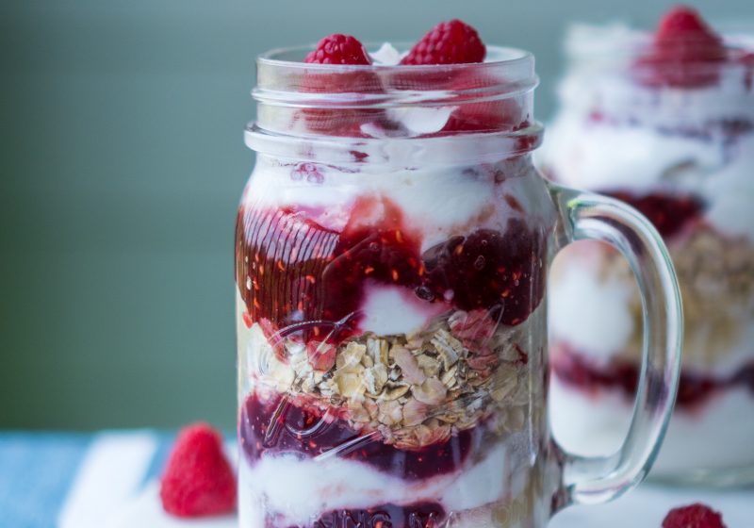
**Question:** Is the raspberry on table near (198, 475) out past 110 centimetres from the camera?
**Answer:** nope

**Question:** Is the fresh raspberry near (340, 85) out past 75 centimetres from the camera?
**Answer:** nope

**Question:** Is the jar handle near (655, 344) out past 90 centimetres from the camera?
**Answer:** nope

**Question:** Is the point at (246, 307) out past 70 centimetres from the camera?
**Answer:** nope

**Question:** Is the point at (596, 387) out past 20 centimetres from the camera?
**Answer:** yep

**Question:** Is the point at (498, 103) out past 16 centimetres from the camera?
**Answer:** yep

